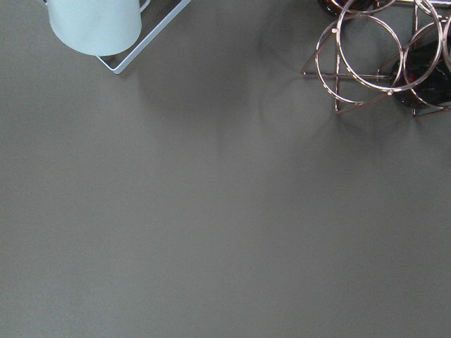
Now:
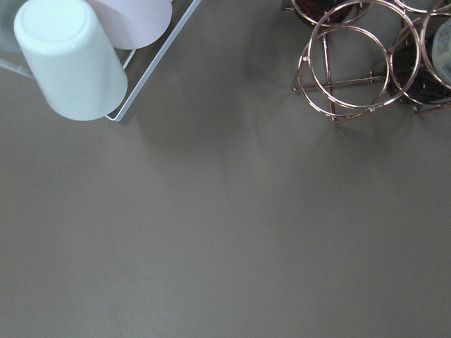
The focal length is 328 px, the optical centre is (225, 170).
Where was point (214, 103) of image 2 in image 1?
[221, 73]
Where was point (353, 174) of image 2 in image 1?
[346, 167]
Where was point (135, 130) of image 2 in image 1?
[134, 87]
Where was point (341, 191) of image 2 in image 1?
[332, 182]
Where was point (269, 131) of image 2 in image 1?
[272, 111]
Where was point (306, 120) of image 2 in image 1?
[309, 106]
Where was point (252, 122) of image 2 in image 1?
[256, 99]
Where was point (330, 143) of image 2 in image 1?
[330, 133]
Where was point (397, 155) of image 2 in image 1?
[391, 155]
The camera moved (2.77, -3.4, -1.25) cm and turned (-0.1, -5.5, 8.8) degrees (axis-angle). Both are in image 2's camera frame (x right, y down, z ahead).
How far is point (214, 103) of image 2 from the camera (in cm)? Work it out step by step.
In image 1: (221, 73)
Lens distortion: small
With the camera's turn undone = (221, 73) rotated by (0.1, 5.5, -8.8) degrees = (238, 72)
Shift in y = 72 - 103 = -31 px
Pixels from centre = 72 - 170 = -98 px
Depth = (focal length × move down - pixels from centre × move ahead) / shift = (328 × (-3.4) - (-98) × (-1.25)) / (-31) = (-1115.2 - 122.5) / (-31) = -1237.7 / (-31) = 39.9 cm
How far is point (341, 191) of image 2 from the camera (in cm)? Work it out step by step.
In image 1: (332, 182)
Lens distortion: small
With the camera's turn undone = (332, 182) rotated by (0.1, 5.5, -8.8) degrees = (369, 162)
Shift in y = 162 - 191 = -29 px
Pixels from centre = 162 - 170 = -8 px
Depth = (focal length × move down - pixels from centre × move ahead) / shift = (328 × (-3.4) - (-8) × (-1.25)) / (-29) = (-1115.2 - 10) / (-29) = -1125.2 / (-29) = 38.8 cm
